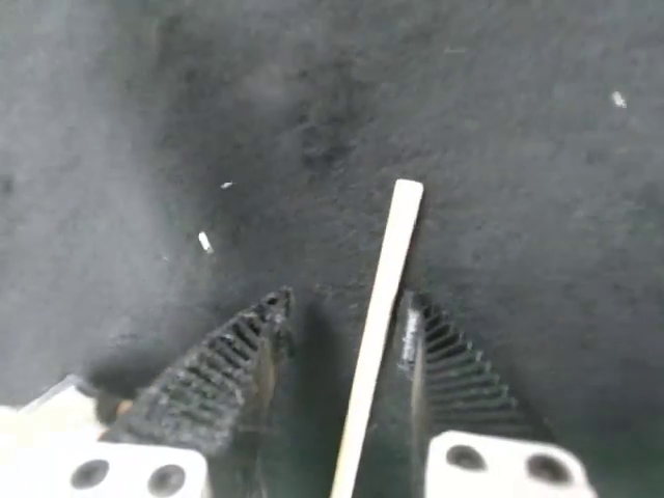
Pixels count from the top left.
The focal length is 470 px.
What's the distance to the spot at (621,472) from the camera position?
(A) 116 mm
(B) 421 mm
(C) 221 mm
(A)
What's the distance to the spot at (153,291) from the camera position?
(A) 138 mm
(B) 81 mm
(A)
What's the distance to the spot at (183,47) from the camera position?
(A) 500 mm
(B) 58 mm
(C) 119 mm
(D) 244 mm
(C)
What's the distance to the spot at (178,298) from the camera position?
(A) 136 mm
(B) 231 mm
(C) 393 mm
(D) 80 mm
(A)
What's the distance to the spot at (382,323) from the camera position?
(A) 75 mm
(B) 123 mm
(B)
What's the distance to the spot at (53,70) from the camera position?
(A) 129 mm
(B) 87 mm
(A)
